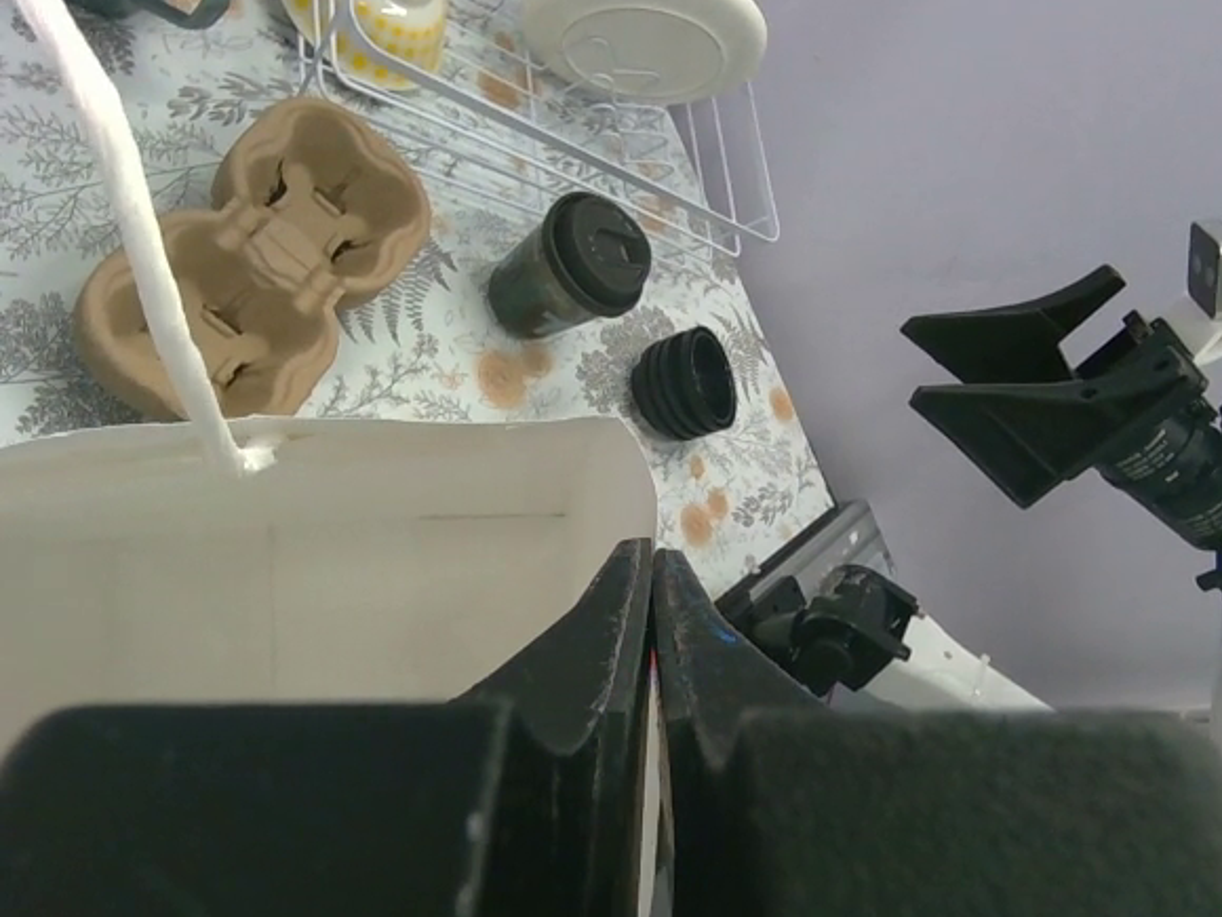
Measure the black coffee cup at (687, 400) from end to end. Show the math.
Actual size: about 8.5 cm
Endpoints: (666, 337), (699, 435)
Size in pixels = sqrt((699 - 666)^2 + (435 - 337)^2) = 103 px
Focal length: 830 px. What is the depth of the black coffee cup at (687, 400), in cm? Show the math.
Distance = focal length * actual size / size in pixels = 830 * 8.5 / 103 = 68.5 cm
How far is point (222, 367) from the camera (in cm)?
43.4
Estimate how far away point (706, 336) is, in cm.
70.6
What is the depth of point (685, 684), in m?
0.083
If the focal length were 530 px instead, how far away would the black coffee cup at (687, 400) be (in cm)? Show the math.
Distance = focal length * actual size / size in pixels = 530 * 8.5 / 103 = 43.7 cm
